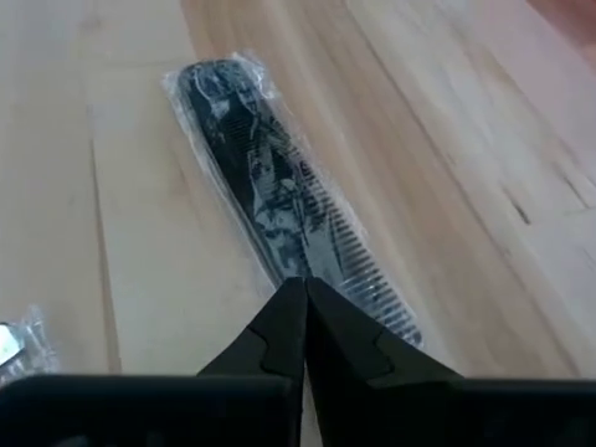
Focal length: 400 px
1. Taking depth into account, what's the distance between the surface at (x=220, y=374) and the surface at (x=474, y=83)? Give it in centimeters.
16.6
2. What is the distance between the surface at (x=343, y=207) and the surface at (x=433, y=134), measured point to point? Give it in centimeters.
5.2
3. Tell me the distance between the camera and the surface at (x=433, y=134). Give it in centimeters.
15.6
